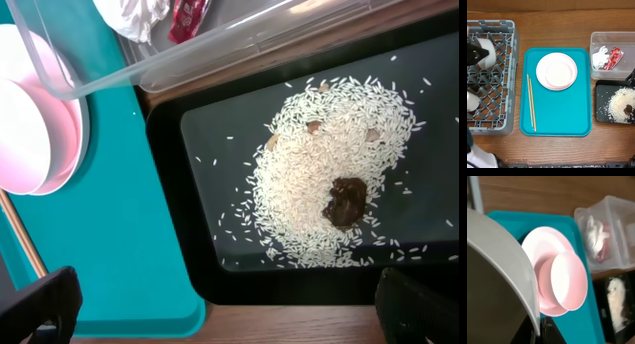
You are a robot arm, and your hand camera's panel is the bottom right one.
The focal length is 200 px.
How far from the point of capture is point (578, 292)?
1.409ft

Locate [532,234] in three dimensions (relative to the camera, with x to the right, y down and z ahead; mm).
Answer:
(-37, -50, 389)

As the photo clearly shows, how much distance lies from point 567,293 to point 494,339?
0.322 m

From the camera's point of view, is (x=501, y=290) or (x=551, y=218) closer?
(x=501, y=290)

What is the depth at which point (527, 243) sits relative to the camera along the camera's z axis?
14.86 inches

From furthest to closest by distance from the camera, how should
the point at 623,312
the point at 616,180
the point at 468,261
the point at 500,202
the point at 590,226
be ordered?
the point at 616,180 → the point at 623,312 → the point at 590,226 → the point at 500,202 → the point at 468,261

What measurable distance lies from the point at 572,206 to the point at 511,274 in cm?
50.8

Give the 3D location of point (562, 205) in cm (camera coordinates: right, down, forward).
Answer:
(3.0, -14.3, 52.0)

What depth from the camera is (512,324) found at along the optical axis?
12.4 cm

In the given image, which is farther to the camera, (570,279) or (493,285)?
(570,279)

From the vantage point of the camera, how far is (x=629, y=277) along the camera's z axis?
0.733 m

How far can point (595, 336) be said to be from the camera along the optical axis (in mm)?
517

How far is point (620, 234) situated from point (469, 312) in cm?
70.5

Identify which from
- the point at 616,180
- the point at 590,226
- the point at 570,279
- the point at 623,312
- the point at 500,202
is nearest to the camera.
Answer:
the point at 500,202

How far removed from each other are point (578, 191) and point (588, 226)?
0.139 meters

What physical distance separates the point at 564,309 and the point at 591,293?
0.153 metres

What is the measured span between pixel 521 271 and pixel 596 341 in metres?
0.497

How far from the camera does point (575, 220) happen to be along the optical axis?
54.0cm

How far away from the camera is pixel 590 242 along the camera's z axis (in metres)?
0.522

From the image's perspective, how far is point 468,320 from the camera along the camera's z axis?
0.133m

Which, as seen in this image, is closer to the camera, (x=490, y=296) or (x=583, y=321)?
(x=490, y=296)

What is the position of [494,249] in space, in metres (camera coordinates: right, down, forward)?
(-0.021, -0.004, 0.073)

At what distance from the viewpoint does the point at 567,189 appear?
547 mm
